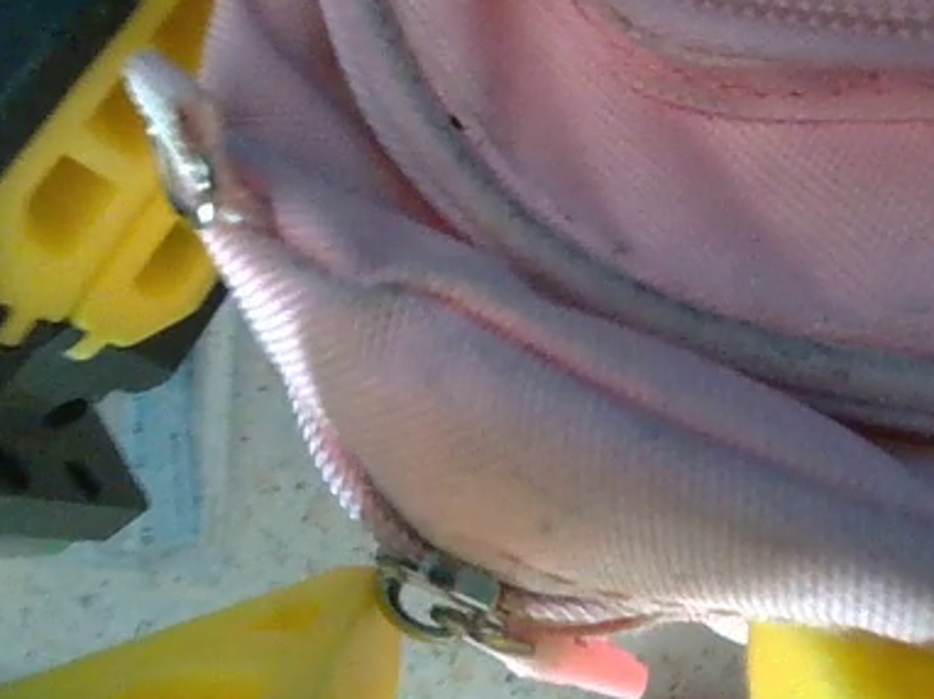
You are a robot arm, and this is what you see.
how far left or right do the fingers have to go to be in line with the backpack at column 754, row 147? 1.5 cm right
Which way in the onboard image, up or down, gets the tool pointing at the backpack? Up
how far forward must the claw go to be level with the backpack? About 0.7 cm
